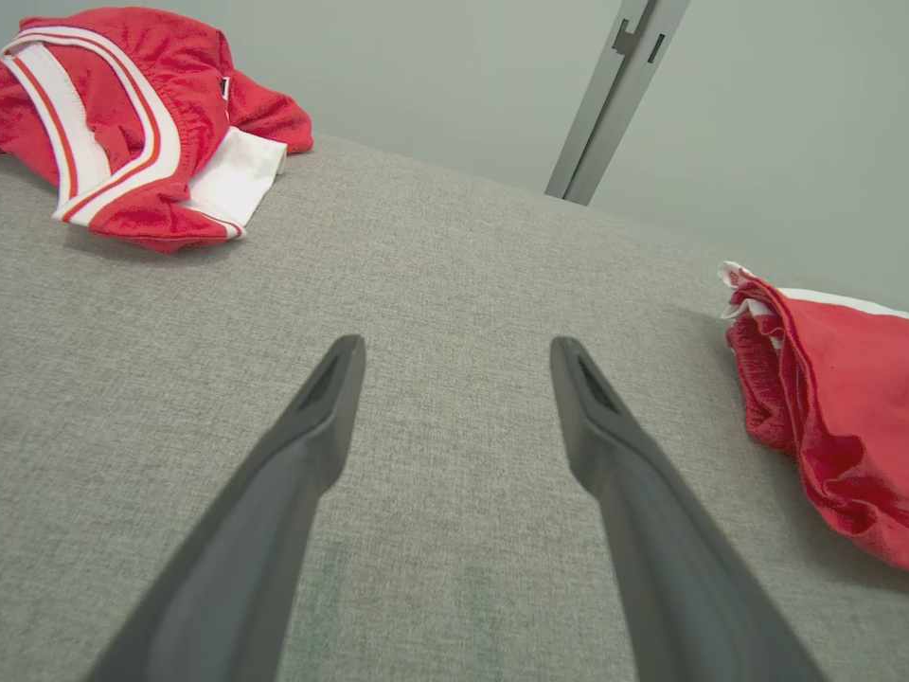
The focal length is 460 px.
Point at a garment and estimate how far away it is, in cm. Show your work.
Pixel: (113, 98)
Edges: (18, 35), (252, 210)
Size in the image = √((252 − 18)² + (210 − 35)²) = 292 px
Real size ≈ 16.7 cm
Depth = focal length × real size ÷ size in the image = 460 × 16.7 ÷ 292 = 26.3 cm
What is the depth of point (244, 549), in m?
0.061
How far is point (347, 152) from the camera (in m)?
0.381
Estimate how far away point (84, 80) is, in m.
0.251
